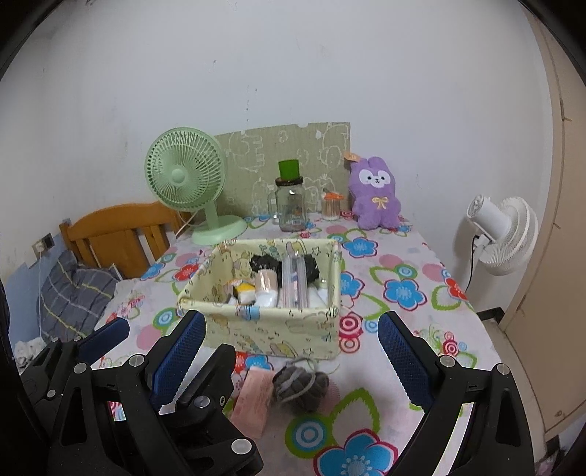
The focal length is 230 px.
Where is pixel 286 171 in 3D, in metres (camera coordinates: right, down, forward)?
(-0.012, -0.197, 0.535)

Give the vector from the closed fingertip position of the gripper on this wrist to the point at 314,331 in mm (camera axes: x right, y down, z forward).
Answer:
(24, 50, 103)

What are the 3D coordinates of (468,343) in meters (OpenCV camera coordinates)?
(0.261, 0.136, 0.234)

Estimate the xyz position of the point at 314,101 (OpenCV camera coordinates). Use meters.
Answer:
(0.066, -0.430, 0.545)

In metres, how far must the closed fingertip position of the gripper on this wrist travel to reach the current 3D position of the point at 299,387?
0.132

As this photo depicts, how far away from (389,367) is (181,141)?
1.857ft

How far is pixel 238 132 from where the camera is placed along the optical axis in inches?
23.83

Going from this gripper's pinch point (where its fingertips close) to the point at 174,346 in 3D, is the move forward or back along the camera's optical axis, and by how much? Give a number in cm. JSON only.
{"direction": "back", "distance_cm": 5.1}

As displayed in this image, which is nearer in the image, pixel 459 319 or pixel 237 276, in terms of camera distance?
pixel 459 319

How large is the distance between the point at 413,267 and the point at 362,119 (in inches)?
17.69

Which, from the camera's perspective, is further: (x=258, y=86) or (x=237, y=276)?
(x=258, y=86)

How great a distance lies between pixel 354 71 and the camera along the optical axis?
1.576 feet

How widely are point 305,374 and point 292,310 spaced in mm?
76

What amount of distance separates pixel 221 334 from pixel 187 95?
70.0 cm

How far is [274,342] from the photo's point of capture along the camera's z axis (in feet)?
0.835

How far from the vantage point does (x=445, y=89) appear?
455 mm

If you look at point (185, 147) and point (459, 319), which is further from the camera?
point (185, 147)

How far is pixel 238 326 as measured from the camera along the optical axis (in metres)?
0.249

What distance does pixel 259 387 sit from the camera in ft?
0.757

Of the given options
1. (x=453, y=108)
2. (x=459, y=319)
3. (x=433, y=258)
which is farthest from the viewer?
(x=453, y=108)

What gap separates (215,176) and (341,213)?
389 mm

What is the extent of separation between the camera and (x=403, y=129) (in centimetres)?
55.6

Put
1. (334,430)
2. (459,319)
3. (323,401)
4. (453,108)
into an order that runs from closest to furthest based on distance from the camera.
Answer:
(334,430) < (323,401) < (459,319) < (453,108)

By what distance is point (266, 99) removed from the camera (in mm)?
548

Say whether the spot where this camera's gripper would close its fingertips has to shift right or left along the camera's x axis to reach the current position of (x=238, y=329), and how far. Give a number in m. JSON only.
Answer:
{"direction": "left", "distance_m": 0.063}

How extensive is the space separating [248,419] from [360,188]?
1.853ft

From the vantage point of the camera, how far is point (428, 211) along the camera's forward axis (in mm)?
680
